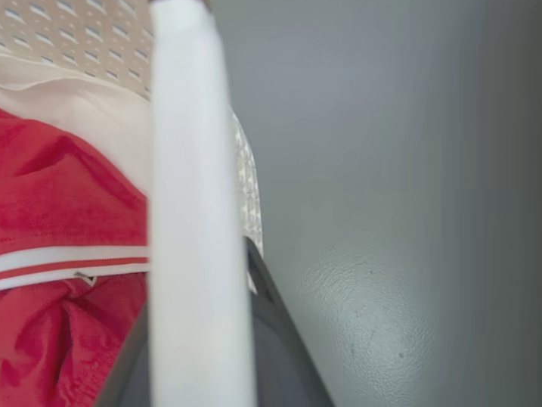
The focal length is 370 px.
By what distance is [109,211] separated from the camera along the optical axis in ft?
0.549

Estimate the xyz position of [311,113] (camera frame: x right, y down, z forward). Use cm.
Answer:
(2.9, -6.8, 29.6)

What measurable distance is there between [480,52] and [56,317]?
32.5cm

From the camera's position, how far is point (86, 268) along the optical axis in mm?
154

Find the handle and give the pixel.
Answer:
(187,137)

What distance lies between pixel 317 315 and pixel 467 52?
21.7 centimetres

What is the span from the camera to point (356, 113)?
293 millimetres

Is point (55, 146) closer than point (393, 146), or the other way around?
point (55, 146)

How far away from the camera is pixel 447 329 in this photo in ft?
0.836

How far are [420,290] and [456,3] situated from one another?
21.4 cm

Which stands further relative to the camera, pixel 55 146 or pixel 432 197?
pixel 432 197

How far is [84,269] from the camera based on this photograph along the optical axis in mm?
153

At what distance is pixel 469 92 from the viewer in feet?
0.948

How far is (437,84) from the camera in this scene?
11.52 inches

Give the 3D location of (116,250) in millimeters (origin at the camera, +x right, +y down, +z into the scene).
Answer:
(-70, 21, 159)

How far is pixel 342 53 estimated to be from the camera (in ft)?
1.001

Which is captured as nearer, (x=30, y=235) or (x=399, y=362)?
(x=30, y=235)

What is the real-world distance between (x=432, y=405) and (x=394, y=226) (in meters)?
0.114
